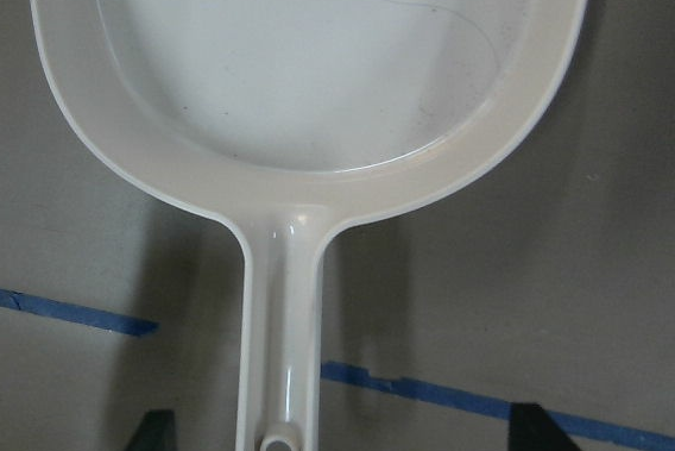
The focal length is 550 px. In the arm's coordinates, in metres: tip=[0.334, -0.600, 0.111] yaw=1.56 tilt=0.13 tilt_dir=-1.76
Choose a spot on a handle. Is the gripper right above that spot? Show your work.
Handle: pixel (283, 244)
Going straight down, the gripper lands at: (352, 314)
Offset right in the picture ≈ -0.023 m
Offset up in the picture ≈ 0.044 m
Picture right, in the arm's axes = (cos(yaw), sin(yaw)) = (cos(1.56), sin(1.56)) = (0.011, 1.000)
Picture up, in the arm's axes = (-sin(yaw), cos(yaw)) = (-1.000, 0.011)
Move = offset right × picture right + offset up × picture up = -0.023 × (0.011, 1.000) + 0.044 × (-1.000, 0.011) = (-0.044, -0.023) m
Goal = tip + move = (0.334, -0.600) + (-0.044, -0.023) = (0.290, -0.623) m
Distance to move = √((-0.044)² + (-0.023)²) = 0.050 m
Lined up (within 0.02 m)? 0.050 ≥ 0.02, so no
